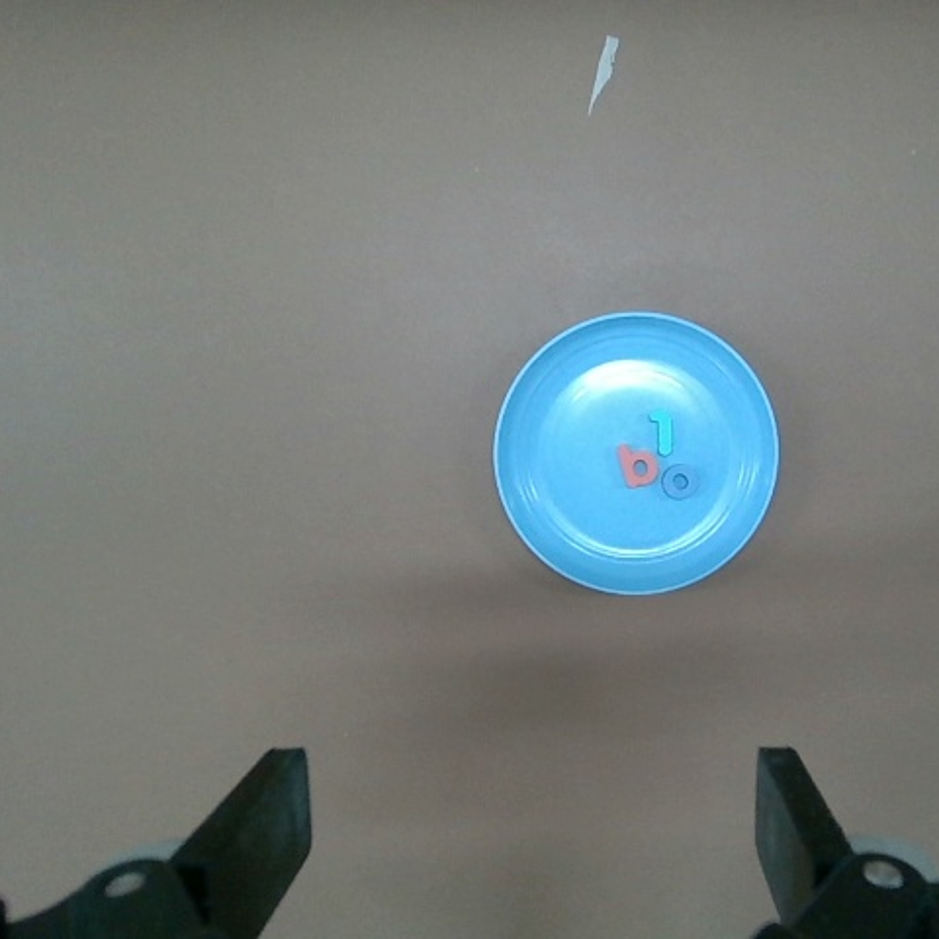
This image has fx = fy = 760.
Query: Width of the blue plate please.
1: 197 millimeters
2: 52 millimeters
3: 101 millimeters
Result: 1
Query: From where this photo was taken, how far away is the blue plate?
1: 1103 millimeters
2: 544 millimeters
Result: 2
